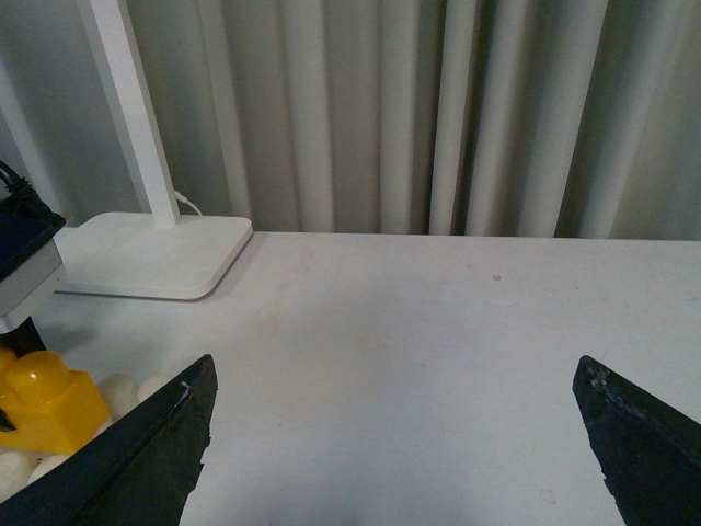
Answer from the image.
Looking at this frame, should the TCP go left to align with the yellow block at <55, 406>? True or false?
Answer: true
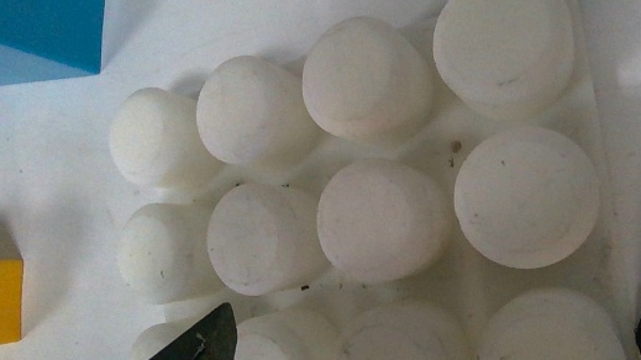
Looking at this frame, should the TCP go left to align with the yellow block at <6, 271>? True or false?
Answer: true
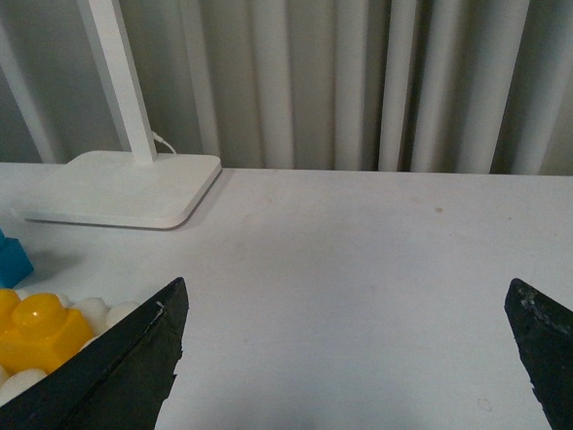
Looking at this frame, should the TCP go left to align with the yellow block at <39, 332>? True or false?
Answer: true
